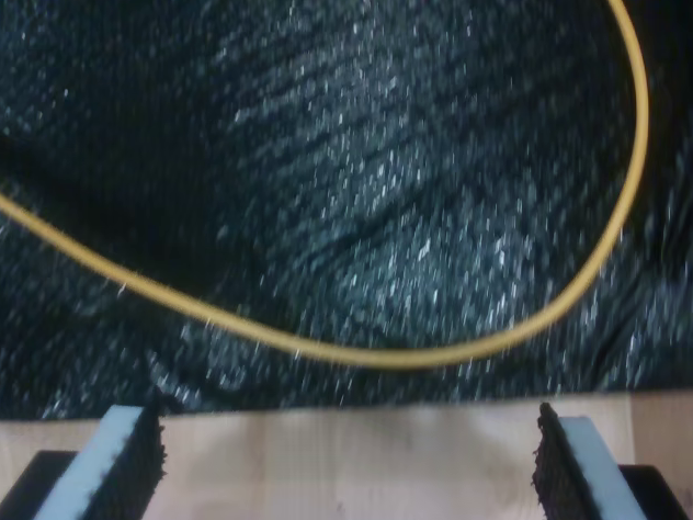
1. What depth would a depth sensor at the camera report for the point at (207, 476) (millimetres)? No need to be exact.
401 mm
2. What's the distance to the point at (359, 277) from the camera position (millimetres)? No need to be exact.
346 mm
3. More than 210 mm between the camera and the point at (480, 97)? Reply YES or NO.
YES
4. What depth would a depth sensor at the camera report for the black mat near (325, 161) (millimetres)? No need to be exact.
357 mm
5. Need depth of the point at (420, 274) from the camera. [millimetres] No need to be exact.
344 mm
